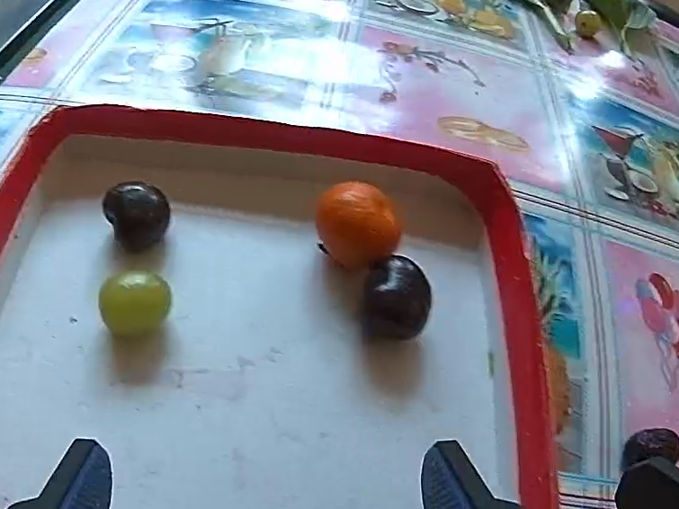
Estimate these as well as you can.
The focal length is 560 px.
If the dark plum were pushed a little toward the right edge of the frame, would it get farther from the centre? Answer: no
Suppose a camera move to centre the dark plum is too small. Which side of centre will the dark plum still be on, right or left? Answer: left
